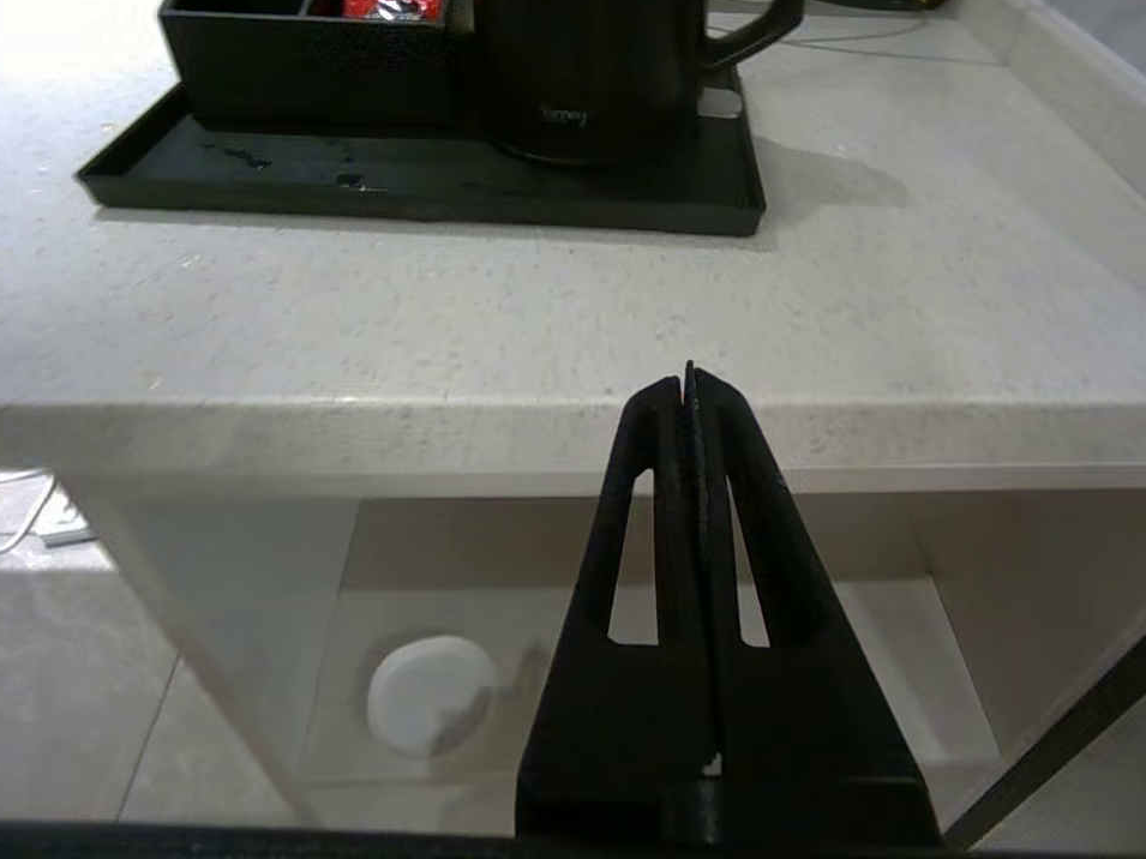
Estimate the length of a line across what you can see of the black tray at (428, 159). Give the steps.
Actual size ≈ 35.1 cm
Endpoints: (105, 148), (758, 171)
Size in pixels = √((758 − 105)² + (171 − 148)²) = 653 px
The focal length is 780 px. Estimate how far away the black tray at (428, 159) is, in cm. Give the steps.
Depth = focal length × actual size ÷ size in pixels = 780 × 35.1 ÷ 653 = 41.9 cm
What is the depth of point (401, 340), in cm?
33.5
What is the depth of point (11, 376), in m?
0.308
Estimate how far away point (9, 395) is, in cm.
30.1
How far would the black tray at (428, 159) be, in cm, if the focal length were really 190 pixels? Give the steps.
Depth = focal length × actual size ÷ size in pixels = 190 × 35.1 ÷ 653 = 10.2 cm
